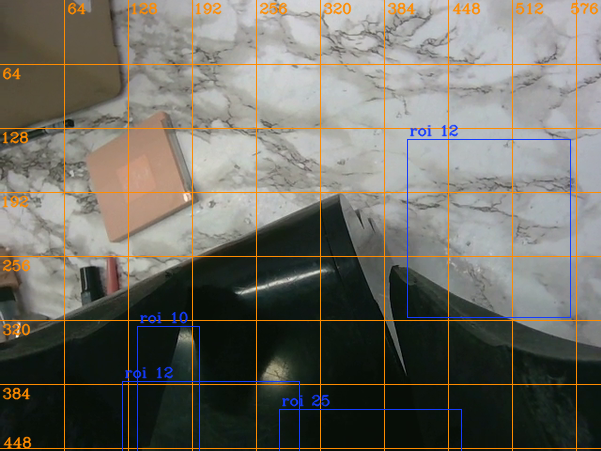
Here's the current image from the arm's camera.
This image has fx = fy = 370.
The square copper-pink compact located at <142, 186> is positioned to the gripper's left.
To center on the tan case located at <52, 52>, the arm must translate left.
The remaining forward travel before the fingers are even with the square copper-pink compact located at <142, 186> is 19 cm.
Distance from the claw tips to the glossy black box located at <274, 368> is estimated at 4 cm.
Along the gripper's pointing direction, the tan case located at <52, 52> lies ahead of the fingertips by 23 cm.
